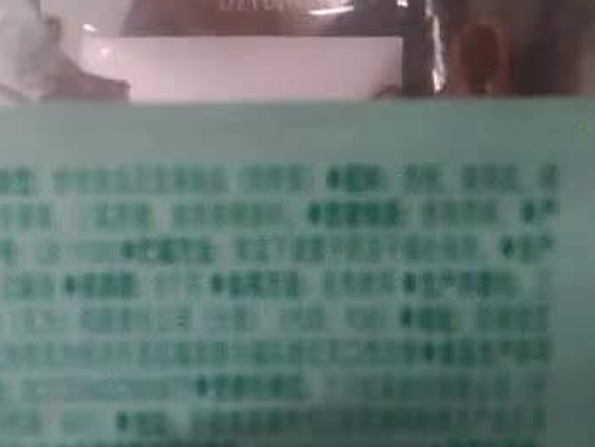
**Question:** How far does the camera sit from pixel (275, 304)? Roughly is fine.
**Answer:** Looks like 6 centimetres.

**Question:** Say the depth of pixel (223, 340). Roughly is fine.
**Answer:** It's about 6 centimetres away.

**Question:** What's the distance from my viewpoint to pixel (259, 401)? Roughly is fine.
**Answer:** Approximately 6 centimetres.

